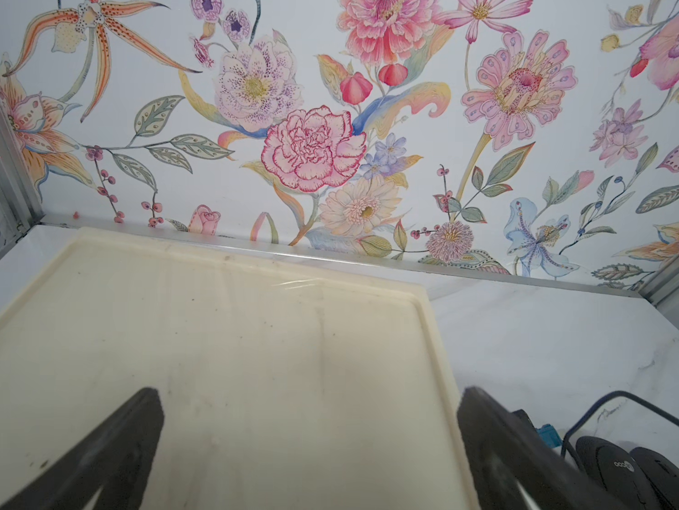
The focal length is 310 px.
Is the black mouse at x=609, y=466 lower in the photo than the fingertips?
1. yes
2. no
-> 1
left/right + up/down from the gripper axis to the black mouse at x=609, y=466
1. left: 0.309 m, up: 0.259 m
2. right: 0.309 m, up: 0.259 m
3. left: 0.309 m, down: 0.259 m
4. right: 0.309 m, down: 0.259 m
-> 4
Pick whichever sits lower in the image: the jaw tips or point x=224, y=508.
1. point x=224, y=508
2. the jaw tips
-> 1
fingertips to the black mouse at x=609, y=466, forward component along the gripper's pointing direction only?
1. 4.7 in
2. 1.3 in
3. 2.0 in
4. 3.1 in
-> 1
